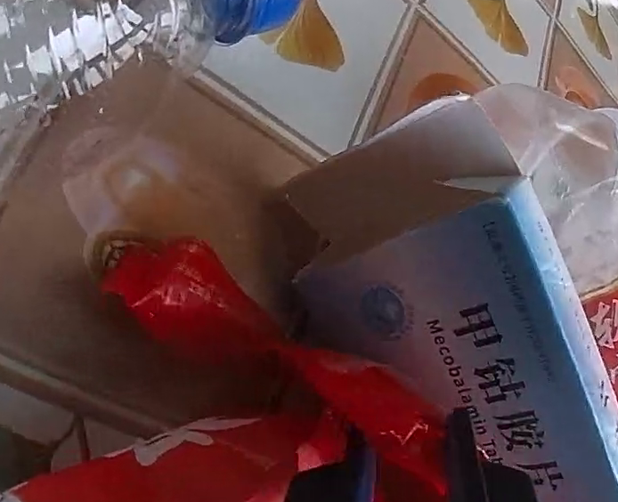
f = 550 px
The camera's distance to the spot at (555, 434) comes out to 122mm.
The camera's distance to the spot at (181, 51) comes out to 122mm.
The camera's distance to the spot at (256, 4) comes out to 129mm.
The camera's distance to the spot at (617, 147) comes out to 167mm.
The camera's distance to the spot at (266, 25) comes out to 139mm.
